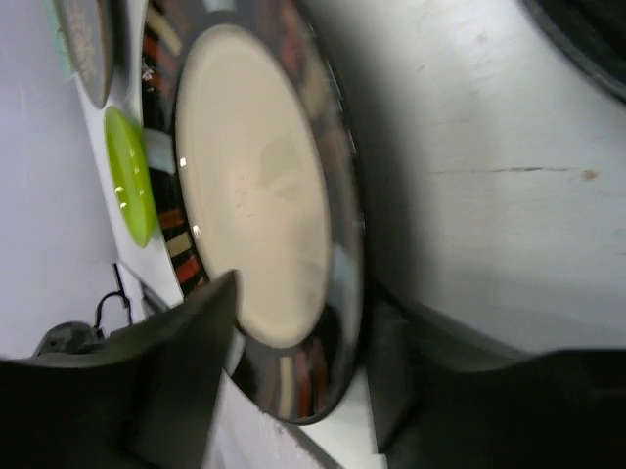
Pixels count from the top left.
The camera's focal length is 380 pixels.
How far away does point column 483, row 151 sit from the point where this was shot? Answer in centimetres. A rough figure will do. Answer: 10 centimetres.
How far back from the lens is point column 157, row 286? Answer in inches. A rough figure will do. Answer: 20 inches.
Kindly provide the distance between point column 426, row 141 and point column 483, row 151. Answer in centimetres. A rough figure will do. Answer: 2 centimetres.
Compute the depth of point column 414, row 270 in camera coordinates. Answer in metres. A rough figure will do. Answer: 0.13 metres.
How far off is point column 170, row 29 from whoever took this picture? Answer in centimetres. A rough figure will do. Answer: 20 centimetres.
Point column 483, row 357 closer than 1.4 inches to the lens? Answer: No.
